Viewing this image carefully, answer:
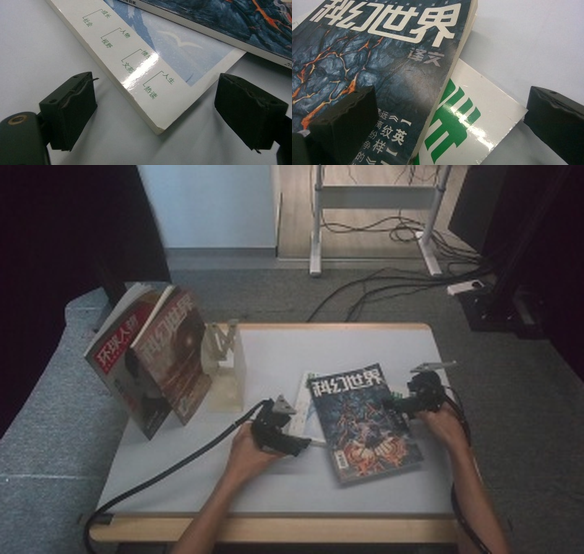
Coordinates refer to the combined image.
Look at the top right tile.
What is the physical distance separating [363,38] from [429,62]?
2.61 inches

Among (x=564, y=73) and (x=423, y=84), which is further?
(x=564, y=73)

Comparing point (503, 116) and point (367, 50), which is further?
point (367, 50)

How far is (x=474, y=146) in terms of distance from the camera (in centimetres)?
8.2

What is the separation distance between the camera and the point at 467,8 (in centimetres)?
11.4

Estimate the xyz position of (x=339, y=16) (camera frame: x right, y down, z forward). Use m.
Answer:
(-0.101, -0.068, 0.153)

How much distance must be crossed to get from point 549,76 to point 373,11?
16.6 centimetres

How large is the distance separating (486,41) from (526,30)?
0.124 ft

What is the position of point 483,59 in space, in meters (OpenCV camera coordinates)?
(0.041, -0.020, 0.130)

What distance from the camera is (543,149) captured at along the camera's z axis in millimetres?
92

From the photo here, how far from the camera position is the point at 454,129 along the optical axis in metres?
0.09

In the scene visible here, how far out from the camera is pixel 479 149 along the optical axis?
81 millimetres

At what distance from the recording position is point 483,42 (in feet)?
0.46

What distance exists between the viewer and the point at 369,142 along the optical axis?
79 mm

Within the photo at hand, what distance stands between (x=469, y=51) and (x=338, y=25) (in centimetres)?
13.1

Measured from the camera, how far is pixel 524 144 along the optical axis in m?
0.10

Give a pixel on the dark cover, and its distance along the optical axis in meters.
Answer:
[378,62], 0.104 meters

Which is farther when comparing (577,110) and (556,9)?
(556,9)
